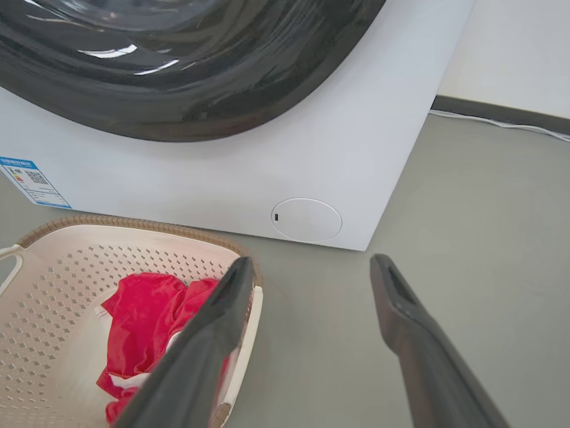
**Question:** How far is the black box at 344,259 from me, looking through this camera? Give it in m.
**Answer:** not in the image

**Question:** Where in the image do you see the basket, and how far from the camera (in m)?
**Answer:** 46,262, 0.402 metres

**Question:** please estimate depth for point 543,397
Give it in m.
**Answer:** 0.382 metres

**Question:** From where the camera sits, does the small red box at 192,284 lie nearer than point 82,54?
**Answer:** not visible

